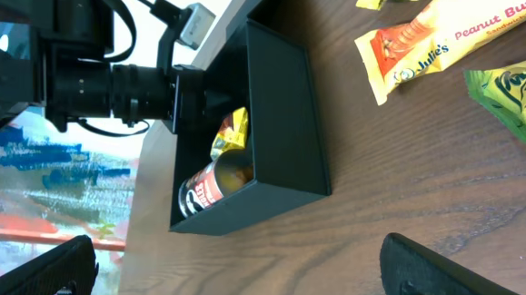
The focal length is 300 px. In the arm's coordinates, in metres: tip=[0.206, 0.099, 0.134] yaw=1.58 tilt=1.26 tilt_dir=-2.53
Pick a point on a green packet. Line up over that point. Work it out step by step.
Green packet: pixel (497, 85)
Spot straight below the gripper: (469, 275)
Error right in the image ~ 0.052 m
Error up in the image ~ 0.082 m
Image right, in the arm's axes = (cos(yaw), sin(yaw)) = (cos(1.58), sin(1.58)) = (-0.009, 1.000)
Image up, in the arm's axes = (-sin(yaw), cos(yaw)) = (-1.000, -0.009)
Move = error right * image right + error up * image up = 0.052 * (-0.009, 1.000) + 0.082 * (-1.000, -0.009) = (-0.082, 0.051) m
New position = tip + move = (0.206, 0.099) + (-0.082, 0.051) = (0.124, 0.150) m
Length of the move = sqrt((-0.082)**2 + 0.051**2) = 0.097 m
Already lined up (within 0.02 m)? 0.097 >= 0.02, so no
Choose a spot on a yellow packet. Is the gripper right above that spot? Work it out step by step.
Yellow packet: pixel (411, 50)
Spot straight below the gripper: (469, 275)
Error right in the image ~ 0.019 m, after correcting for the viewing angle (in raw pixels, the point is left of the landing spot)
Error up in the image ~ 0.137 m
Image right, in the arm's axes = (cos(yaw), sin(yaw)) = (cos(1.58), sin(1.58)) = (-0.009, 1.000)
Image up, in the arm's axes = (-sin(yaw), cos(yaw)) = (-1.000, -0.009)
Move = error right * image right + error up * image up = 0.019 * (-0.009, 1.000) + 0.137 * (-1.000, -0.009) = (-0.137, 0.018) m
New position = tip + move = (0.206, 0.099) + (-0.137, 0.018) = (0.069, 0.117) m
Length of the move = sqrt((-0.137)**2 + 0.018**2) = 0.138 m
Lined up (within 0.02 m)? 0.138 >= 0.02, so no
